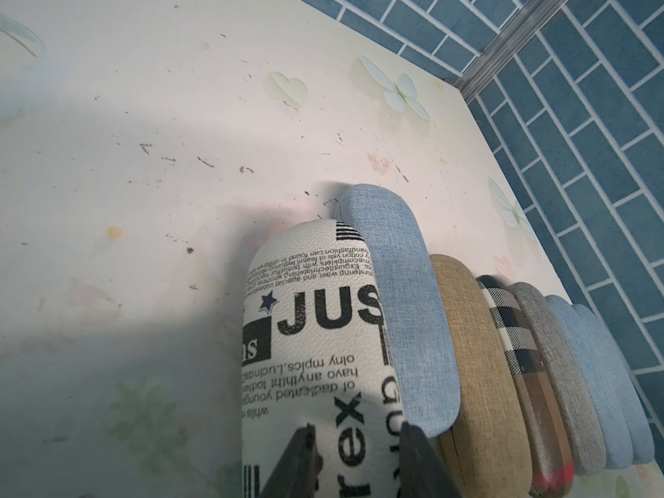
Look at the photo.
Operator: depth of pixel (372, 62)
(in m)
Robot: about 0.380 m
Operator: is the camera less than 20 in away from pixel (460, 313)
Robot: yes
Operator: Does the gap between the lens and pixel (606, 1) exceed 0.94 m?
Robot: no
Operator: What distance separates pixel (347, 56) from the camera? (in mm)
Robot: about 352 mm
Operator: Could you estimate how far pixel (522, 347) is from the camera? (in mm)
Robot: about 213 mm
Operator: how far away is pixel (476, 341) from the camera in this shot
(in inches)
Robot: about 7.4 in
